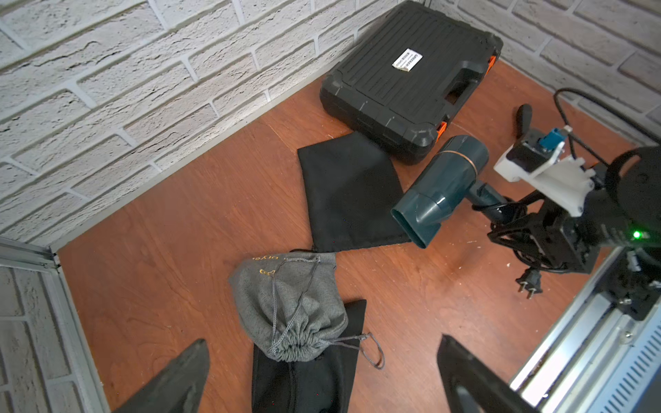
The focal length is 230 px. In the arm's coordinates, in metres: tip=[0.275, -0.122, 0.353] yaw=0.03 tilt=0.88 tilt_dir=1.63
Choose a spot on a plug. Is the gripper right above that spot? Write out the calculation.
Plug: pixel (529, 282)
Where the gripper would land: (333, 328)
Offset right in the image ≈ 0.277 m
Offset up in the image ≈ 0.053 m
Image right, in the arm's axes = (cos(yaw), sin(yaw)) = (cos(0.03), sin(0.03)) = (1.000, 0.030)
Image up, in the arm's axes = (-sin(yaw), cos(yaw)) = (-0.030, 1.000)
Move = offset right × image right + offset up × image up = 0.277 × (1.000, 0.030) + 0.053 × (-0.030, 1.000) = (0.275, 0.061) m
Goal = tip + move = (0.275, -0.122) + (0.275, 0.061) = (0.550, -0.061) m
Distance to move = √(0.275² + 0.061²) = 0.282 m
Lined up (within 0.02 m)? 0.282 ≥ 0.02, so no
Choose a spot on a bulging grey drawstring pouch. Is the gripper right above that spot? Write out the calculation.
Bulging grey drawstring pouch: pixel (286, 304)
Where the gripper would land: (333, 328)
Offset right in the image ≈ -0.056 m
Offset up in the image ≈ 0.027 m
Image right, in the arm's axes = (cos(yaw), sin(yaw)) = (cos(0.03), sin(0.03)) = (1.000, 0.030)
Image up, in the arm's axes = (-sin(yaw), cos(yaw)) = (-0.030, 1.000)
Move = offset right × image right + offset up × image up = -0.056 × (1.000, 0.030) + 0.027 × (-0.030, 1.000) = (-0.057, 0.025) m
Goal = tip + move = (0.275, -0.122) + (-0.057, 0.025) = (0.218, -0.097) m
Distance to move = √((-0.057)² + 0.025²) = 0.062 m
Lined up (within 0.02 m)? 0.062 ≥ 0.02, so no
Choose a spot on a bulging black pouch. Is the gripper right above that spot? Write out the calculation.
Bulging black pouch: pixel (304, 382)
Where the gripper would land: (333, 328)
Offset right in the image ≈ -0.042 m
Offset up in the image ≈ -0.064 m
Image right, in the arm's axes = (cos(yaw), sin(yaw)) = (cos(0.03), sin(0.03)) = (1.000, 0.030)
Image up, in the arm's axes = (-sin(yaw), cos(yaw)) = (-0.030, 1.000)
Move = offset right × image right + offset up × image up = -0.042 × (1.000, 0.030) + (-0.064) × (-0.030, 1.000) = (-0.040, -0.065) m
Goal = tip + move = (0.275, -0.122) + (-0.040, -0.065) = (0.235, -0.187) m
Distance to move = √((-0.040)² + (-0.065)²) = 0.076 m
Lined up (within 0.02 m)? 0.076 ≥ 0.02, so no
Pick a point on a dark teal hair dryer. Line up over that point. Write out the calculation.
Dark teal hair dryer: pixel (440, 186)
Where the gripper would land: (333, 328)
Offset right in the image ≈ 0.152 m
Offset up in the image ≈ 0.168 m
Image right, in the arm's axes = (cos(yaw), sin(yaw)) = (cos(0.03), sin(0.03)) = (1.000, 0.030)
Image up, in the arm's axes = (-sin(yaw), cos(yaw)) = (-0.030, 1.000)
Move = offset right × image right + offset up × image up = 0.152 × (1.000, 0.030) + 0.168 × (-0.030, 1.000) = (0.147, 0.173) m
Goal = tip + move = (0.275, -0.122) + (0.147, 0.173) = (0.422, 0.051) m
Distance to move = √(0.147² + 0.173²) = 0.227 m
Lined up to begin with (within 0.02 m)? 0.227 ≥ 0.02, so no
